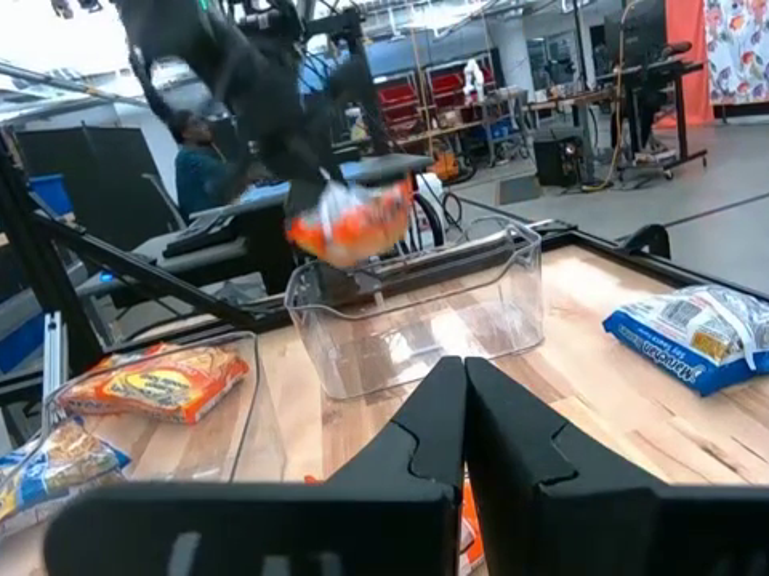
The along-axis distance from the fingertips to the packet near column 715, row 335 works out to 27 cm.
Laterally, the packet near column 715, row 335 lies away from the gripper tips by 22 cm right.
